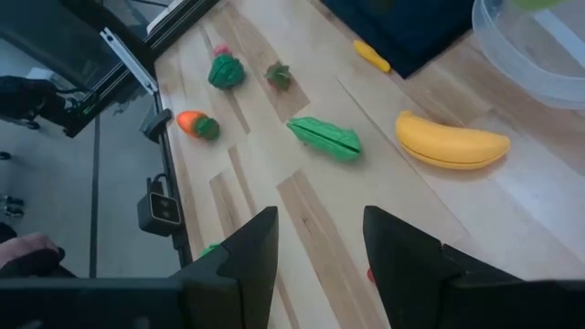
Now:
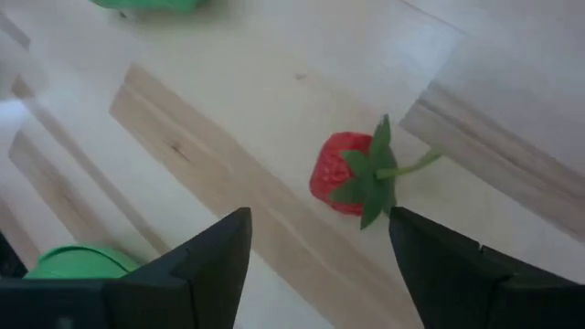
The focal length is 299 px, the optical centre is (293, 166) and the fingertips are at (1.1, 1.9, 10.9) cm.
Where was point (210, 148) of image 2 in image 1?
[323, 229]
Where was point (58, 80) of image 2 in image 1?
[256, 157]
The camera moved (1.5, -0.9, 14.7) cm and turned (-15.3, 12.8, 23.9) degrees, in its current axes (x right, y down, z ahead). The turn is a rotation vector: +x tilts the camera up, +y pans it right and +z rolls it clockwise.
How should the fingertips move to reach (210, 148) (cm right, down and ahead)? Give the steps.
In image 1: (323, 229)
Lens distortion: small
With the camera's turn undone = (323, 229) rotated by (15.3, -12.8, -23.9) degrees = (264, 147)
Shift in x = 264 − 210 = 54 px
Pixels from centre = 264 − 293 = -29 px
Depth = (focal length × move right − pixels from centre × move ahead) ÷ shift = (299 × 1.5 − (-29) × 14.7) ÷ 54 = (448.5 − (-426.3)) ÷ 54 = 874.8 ÷ 54 = 16.2 cm
Right of the camera = (x − centre x) × depth ÷ focal length = (210 − 293) × 16.2 ÷ 299 = -4.5 cm
Down from the camera = (y − centre y) × depth ÷ focal length = (148 − 166) × 16.2 ÷ 299 = -1.0 cm
From the fingertips = (right, down, depth) − fingertips = (-4.5, -1.0, 16.2) − (1.1, 1.9, 10.9) = (-5.6, -2.9, 5.3) cm
Would the fingertips close on that exact spot? no
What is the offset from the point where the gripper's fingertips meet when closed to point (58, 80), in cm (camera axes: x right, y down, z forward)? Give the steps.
In image 1: (256, 157)
Lens distortion: small
With the camera's turn undone = (256, 157) rotated by (15.3, -12.8, -23.9) degrees = (166, 106)
Shift in x = 166 − 58 = 108 px
Pixels from centre = 166 − 293 = -127 px
Depth = (focal length × move right − pixels from centre × move ahead) ÷ shift = (299 × 1.5 − (-127) × 14.7) ÷ 108 = (448.5 − (-1866.9)) ÷ 108 = 2315.4 ÷ 108 = 21.4 cm
Right of the camera ≈ -17.1 cm
Down from the camera ≈ -6.2 cm
From the fingertips = (right, down, depth) − fingertips = (-17.1, -6.2, 21.4) − (1.1, 1.9, 10.9) = (-18.2, -8.1, 10.5) cm
Would the fingertips close on that exact spot? no
